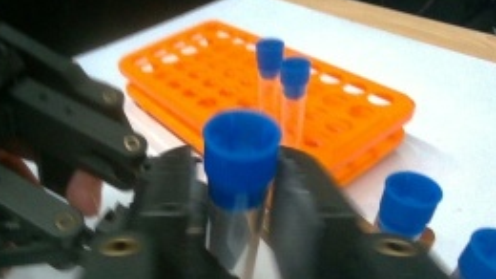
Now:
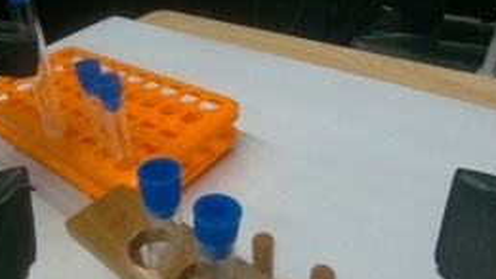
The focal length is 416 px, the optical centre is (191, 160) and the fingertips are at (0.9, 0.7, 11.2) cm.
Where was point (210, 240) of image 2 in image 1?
out of view
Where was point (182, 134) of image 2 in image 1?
[349, 130]
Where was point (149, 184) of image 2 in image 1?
[399, 202]
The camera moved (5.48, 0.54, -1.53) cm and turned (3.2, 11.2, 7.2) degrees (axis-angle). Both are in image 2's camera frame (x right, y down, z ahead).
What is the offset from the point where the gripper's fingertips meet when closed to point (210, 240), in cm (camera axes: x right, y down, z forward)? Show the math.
In image 1: out of view, so can't triangulate
Depth ≈ 13.6 cm
Right of the camera = (x - centre x) · depth / focal length = (210 - 191) · 13.6 / 416 = 0.6 cm
Down from the camera = (y - centre y) · depth / focal length = (240 - 160) · 13.6 / 416 = 2.6 cm
From the fingertips = (right, down, depth) - fingertips = (0.6, 2.6, 13.6) - (0.9, 0.7, 11.2) = (-0.3, 1.9, 2.4) cm
Between the fingers? no
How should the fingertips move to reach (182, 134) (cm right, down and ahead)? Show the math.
In image 1: (349, 130)
Lens distortion: small
Without the rotation = (349, 130) rotated by (-3.2, -11.2, -7.2) degrees = (258, 141)
Parallax in x = 258 - 182 = 76 px
Pixels from centre = 258 - 191 = 67 px
Depth = (focal length · move right - pixels from centre · move ahead) / parallax = (416 · 5.48 - 67 · (-1.53)) / 76 = (2279.68 - (-102.51)) / 76 = 2382.19 / 76 = 31.3 cm
Right of the camera = (x - centre x) · depth / focal length = (182 - 191) · 31.3 / 416 = -0.7 cm
Down from the camera = (y - centre y) · depth / focal length = (134 - 160) · 31.3 / 416 = -2.0 cm
From the fingertips = (right, down, depth) - fingertips = (-0.7, -2.0, 31.3) - (0.9, 0.7, 11.2) = (-1.6, -2.7, 20.1) cm
Between the fingers? no
